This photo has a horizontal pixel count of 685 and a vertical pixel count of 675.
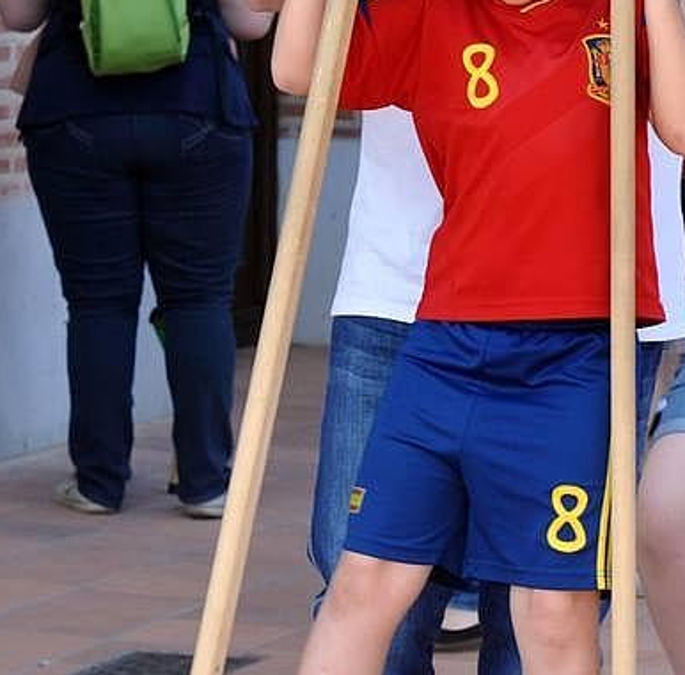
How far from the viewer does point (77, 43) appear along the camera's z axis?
30.8ft

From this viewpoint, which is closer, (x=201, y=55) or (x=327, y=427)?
(x=327, y=427)

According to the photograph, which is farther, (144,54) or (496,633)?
(144,54)

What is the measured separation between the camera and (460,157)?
15.1ft

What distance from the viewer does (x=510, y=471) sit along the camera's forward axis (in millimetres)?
4573

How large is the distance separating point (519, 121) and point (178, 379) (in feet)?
16.4

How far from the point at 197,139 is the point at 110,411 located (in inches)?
32.3

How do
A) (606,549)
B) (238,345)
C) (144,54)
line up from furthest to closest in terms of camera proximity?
(238,345) → (144,54) → (606,549)

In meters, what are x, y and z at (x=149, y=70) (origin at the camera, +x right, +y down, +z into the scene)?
(-0.52, -0.72, 9.18)

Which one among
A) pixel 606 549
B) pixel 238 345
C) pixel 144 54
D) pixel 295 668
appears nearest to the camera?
pixel 606 549

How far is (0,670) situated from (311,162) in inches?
132

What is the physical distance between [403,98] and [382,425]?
0.45 metres

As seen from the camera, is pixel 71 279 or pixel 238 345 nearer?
pixel 71 279

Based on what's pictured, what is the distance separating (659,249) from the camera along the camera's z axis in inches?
190

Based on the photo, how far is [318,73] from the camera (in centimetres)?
440

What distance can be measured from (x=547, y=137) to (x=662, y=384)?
6.79m

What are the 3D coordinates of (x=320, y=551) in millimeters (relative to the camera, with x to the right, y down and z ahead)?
(-31, 302, 4825)

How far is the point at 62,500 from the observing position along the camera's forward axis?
973cm

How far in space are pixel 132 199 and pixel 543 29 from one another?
4936 mm

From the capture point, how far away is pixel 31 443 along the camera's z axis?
35.0ft

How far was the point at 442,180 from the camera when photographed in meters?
4.64

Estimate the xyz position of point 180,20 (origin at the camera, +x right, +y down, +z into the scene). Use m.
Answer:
(-0.43, -0.84, 9.09)

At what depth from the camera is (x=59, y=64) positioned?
9.38m
